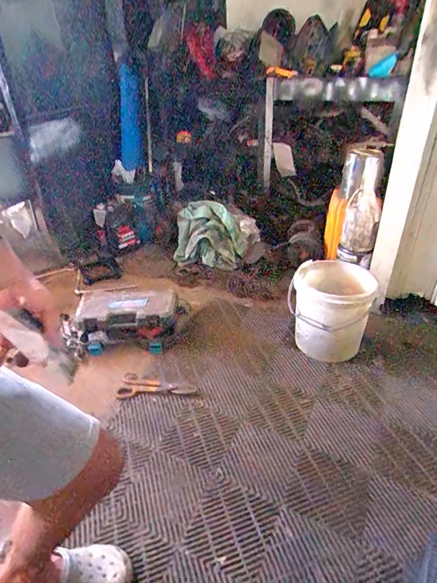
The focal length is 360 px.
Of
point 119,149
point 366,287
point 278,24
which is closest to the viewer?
point 366,287

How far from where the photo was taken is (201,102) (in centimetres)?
208.3

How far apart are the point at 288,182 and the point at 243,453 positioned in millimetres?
1526

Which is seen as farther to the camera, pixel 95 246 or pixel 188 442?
pixel 95 246

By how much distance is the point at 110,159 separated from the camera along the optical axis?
2178 millimetres

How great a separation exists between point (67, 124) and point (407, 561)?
2.315 metres

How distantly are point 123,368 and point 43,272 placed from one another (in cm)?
96.0

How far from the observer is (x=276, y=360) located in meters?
1.471

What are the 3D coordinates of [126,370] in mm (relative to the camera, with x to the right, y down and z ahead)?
(-348, 299, 1367)

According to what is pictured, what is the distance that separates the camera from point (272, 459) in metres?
1.095

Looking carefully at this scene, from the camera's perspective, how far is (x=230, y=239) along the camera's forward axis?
188.5 cm

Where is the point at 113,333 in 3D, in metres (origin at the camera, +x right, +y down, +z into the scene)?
(-0.429, 0.171, 1.477)

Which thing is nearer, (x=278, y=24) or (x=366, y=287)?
(x=366, y=287)

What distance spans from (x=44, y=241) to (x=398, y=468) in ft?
6.513

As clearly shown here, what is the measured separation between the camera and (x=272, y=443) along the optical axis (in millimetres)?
1141

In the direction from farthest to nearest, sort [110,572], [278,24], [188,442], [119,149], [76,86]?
[119,149] > [76,86] > [278,24] > [188,442] > [110,572]

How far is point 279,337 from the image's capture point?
5.199 feet

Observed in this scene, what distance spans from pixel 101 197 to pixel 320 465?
176.4 cm

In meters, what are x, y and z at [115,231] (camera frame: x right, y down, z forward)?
(-0.596, -0.348, 2.087)

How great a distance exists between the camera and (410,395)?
4.152 ft

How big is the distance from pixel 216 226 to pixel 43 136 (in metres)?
1.031

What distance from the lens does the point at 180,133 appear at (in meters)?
2.149

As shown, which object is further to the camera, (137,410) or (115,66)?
(115,66)
